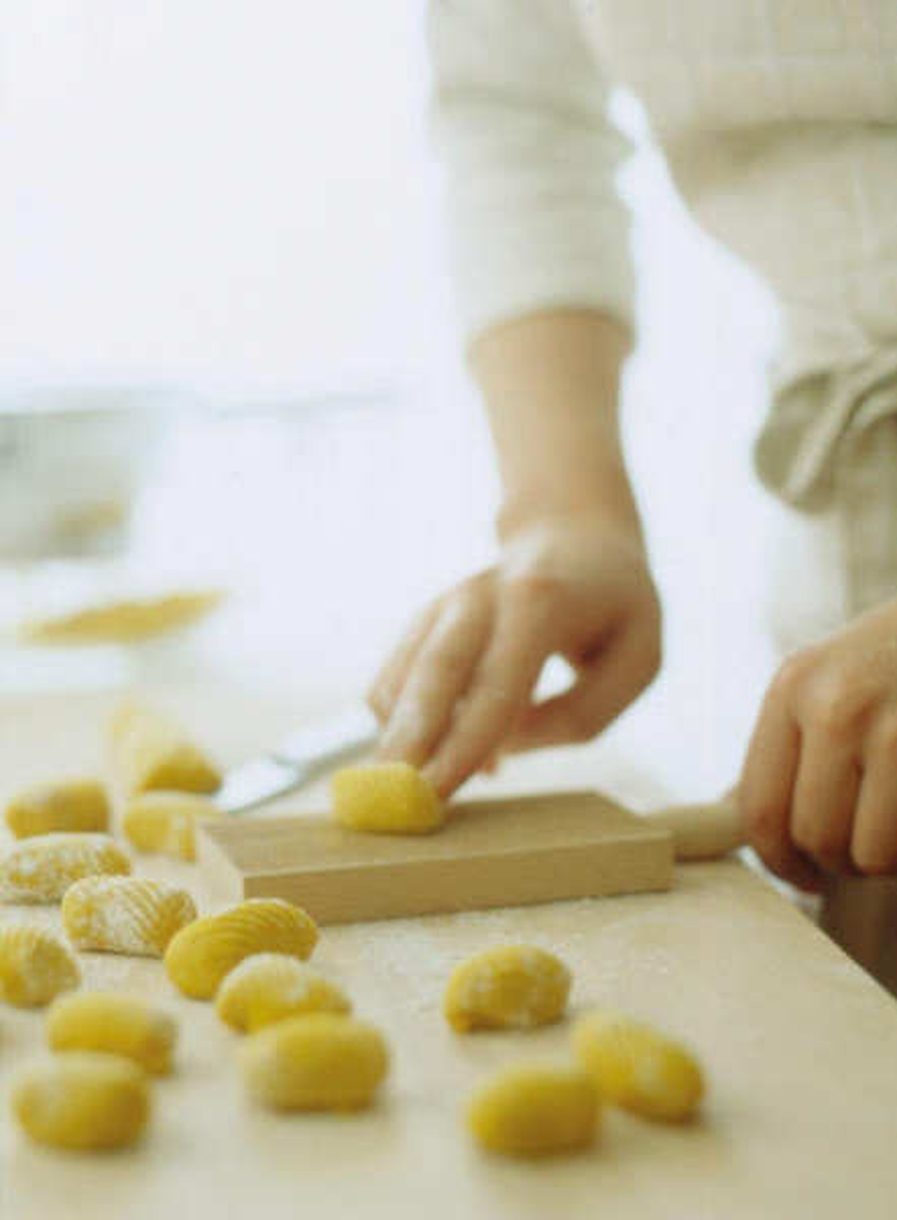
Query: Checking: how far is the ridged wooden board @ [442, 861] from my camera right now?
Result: ~0.660 m
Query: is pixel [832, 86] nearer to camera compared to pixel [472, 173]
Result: yes
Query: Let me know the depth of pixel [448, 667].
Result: ~0.733 m
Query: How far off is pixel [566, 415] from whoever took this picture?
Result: ~0.813 m
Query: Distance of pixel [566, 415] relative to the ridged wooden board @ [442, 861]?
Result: ~0.205 m
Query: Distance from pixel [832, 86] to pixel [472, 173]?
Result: ~0.187 m
